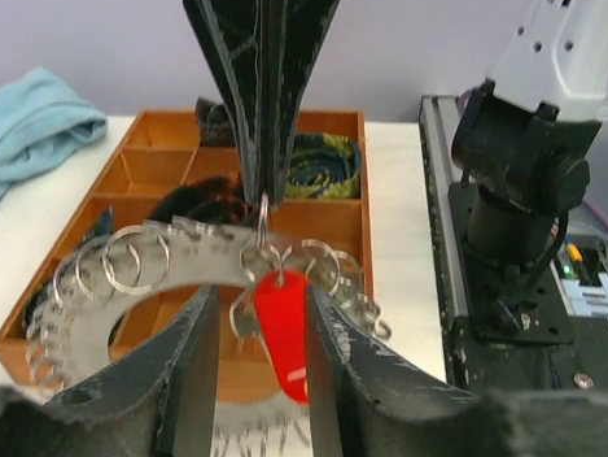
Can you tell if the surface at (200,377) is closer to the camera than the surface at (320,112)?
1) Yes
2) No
1) Yes
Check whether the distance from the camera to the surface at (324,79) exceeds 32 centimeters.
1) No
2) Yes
2) Yes
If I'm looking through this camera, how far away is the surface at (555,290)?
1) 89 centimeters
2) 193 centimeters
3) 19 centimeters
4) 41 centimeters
4) 41 centimeters
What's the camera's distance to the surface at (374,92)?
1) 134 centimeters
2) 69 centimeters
2) 69 centimeters
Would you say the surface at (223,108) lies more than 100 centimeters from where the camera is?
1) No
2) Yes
1) No
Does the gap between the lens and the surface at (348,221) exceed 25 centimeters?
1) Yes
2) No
1) Yes
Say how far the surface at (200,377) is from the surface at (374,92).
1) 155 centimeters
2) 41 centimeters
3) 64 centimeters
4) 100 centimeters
3) 64 centimeters
